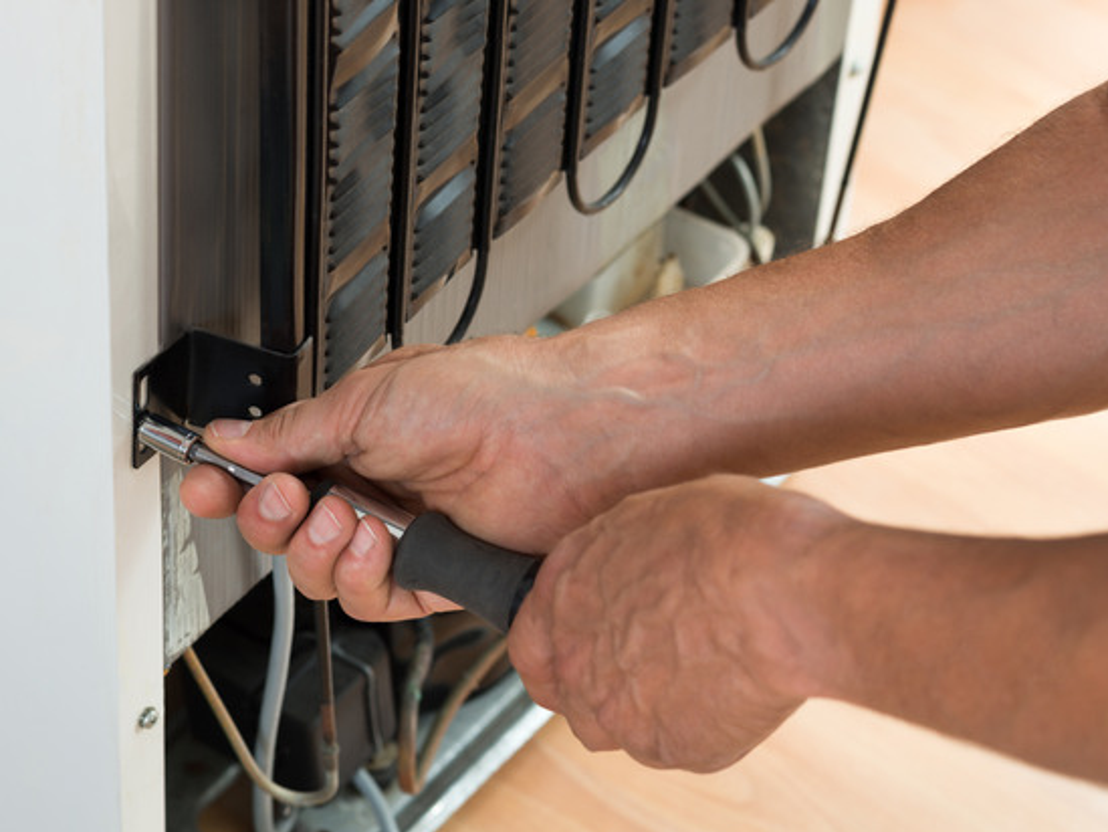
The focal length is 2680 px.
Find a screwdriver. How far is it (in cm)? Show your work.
Position in the image: (414, 534)
Endpoints: (136, 421), (527, 594)
Span in the image = √((527 − 136)² + (594 − 421)²) = 428 px
Actual span ≈ 17.3 cm
Distance from the camera = focal length × actual span / span in the image = 2680 × 17.3 / 428 = 108.3 cm
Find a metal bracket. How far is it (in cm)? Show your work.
Position in the image: (216, 382)
Endpoints: (130, 398), (309, 360)
Span in the image = √((309 − 130)² + (398 − 360)²) = 183 px
Actual span ≈ 7.2 cm
Distance from the camera = focal length × actual span / span in the image = 2680 × 7.2 / 183 = 105.4 cm
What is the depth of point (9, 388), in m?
1.02
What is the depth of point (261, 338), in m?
1.05
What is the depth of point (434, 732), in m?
1.49
